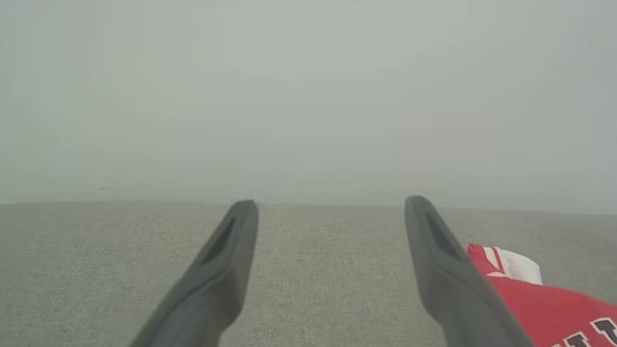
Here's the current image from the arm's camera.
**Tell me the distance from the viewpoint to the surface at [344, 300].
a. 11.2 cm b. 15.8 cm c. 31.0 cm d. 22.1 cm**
c. 31.0 cm

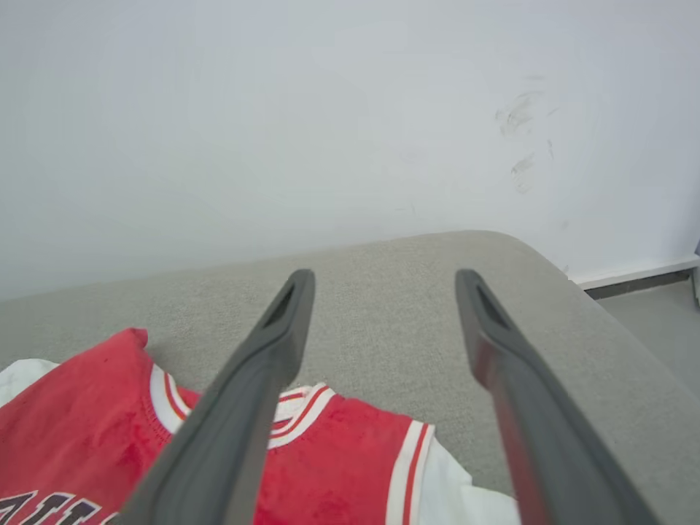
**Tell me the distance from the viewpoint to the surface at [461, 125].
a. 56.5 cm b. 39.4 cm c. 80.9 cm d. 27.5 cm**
a. 56.5 cm

